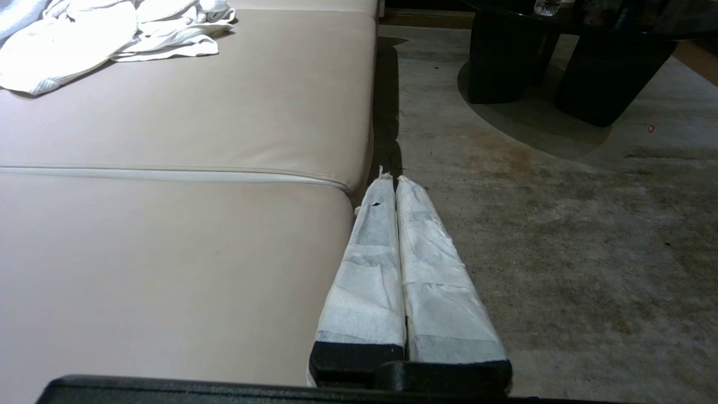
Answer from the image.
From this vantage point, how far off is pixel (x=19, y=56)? About 66.5 cm.
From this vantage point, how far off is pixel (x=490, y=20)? About 126.0 cm.
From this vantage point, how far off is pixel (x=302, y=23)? About 91.4 cm.
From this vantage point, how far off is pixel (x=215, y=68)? About 70.9 cm.
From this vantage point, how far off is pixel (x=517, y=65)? About 138.6 cm.
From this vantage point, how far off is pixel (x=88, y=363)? About 30.3 cm.
